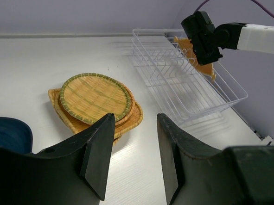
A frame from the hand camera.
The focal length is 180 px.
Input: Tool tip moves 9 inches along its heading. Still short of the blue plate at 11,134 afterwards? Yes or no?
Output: No.
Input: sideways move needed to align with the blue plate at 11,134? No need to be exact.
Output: 11 inches left to line up with the blue plate at 11,134.
